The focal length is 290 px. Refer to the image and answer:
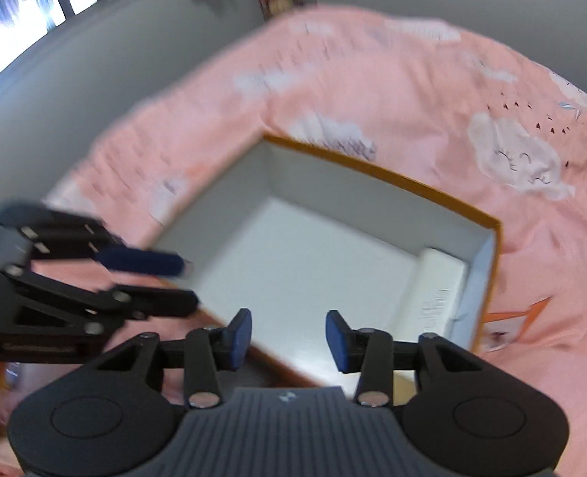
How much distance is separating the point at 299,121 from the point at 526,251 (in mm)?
335

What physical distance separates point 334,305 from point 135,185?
1.348 feet

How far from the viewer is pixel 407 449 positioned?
3.8 cm

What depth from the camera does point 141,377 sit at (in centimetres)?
6.0

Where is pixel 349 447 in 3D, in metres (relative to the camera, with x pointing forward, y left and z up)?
(0.040, -0.010, -0.037)

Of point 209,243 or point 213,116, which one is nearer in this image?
point 209,243

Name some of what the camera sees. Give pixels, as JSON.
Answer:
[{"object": "box", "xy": [390, 177]}, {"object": "case", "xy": [437, 288]}]

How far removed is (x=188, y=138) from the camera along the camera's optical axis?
47.8 centimetres

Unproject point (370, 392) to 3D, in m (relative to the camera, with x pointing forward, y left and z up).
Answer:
(0.059, -0.018, -0.037)

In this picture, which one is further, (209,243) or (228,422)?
(209,243)

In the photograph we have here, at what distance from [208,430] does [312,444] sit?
0.02 meters

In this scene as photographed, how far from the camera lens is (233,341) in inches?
3.81

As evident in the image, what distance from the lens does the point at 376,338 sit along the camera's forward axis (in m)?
0.09

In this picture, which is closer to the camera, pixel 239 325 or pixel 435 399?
pixel 435 399

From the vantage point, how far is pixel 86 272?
363mm

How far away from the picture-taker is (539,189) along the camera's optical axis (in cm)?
21.8

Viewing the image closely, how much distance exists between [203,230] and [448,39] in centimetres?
61.9

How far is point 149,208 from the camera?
1.401ft
